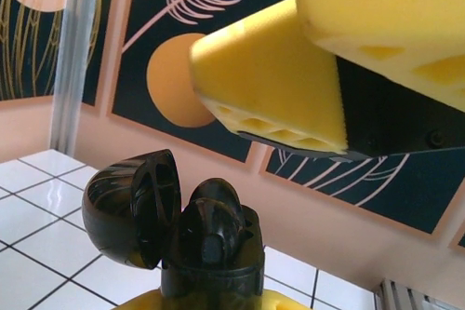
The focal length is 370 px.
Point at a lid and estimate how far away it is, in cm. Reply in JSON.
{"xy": [131, 198], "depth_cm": 6.8}
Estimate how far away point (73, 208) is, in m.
0.613
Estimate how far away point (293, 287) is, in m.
0.577
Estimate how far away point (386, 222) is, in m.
0.654
